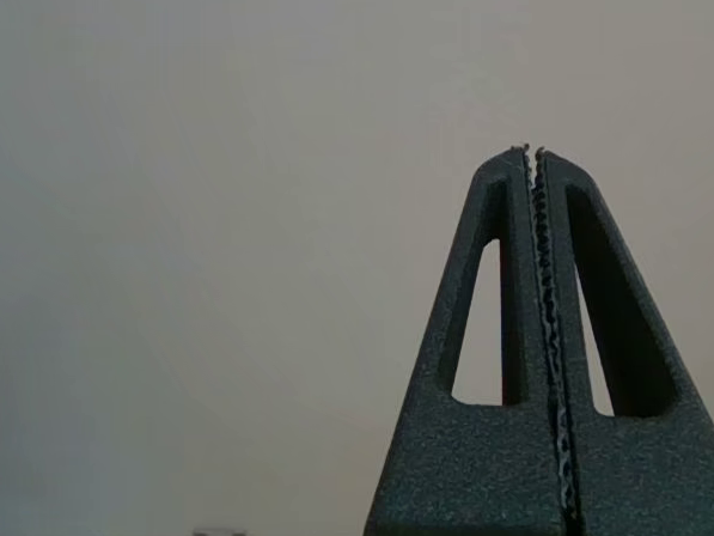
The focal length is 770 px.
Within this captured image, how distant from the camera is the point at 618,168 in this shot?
0.510 meters

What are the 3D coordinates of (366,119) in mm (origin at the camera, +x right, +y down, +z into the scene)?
(7, -98, 507)

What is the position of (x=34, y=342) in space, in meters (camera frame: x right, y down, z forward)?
(-0.259, 0.059, 0.668)

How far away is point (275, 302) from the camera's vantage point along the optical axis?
62.0 centimetres

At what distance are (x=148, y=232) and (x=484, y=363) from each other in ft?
0.928

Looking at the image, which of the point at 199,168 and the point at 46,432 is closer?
the point at 199,168

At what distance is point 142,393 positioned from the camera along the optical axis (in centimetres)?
69.8

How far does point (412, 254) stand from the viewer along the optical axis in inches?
22.67

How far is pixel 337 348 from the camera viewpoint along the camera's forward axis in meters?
0.647

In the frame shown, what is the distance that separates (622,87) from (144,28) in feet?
0.986

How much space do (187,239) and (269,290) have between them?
0.239 feet

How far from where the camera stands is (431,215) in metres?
0.553

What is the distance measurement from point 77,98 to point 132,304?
0.586ft

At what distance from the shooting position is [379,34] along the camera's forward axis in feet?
1.533

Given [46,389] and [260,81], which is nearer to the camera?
[260,81]

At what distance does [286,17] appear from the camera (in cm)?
46.7

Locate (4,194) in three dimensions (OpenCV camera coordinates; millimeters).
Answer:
(-245, -53, 574)

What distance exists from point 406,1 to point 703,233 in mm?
276

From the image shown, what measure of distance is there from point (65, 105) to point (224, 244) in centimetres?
14.2

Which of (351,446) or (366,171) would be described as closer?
(366,171)

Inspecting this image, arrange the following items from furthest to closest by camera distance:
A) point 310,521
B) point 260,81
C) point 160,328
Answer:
point 310,521
point 160,328
point 260,81

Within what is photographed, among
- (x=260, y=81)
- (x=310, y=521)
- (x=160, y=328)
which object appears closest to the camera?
(x=260, y=81)

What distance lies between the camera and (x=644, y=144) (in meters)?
0.497
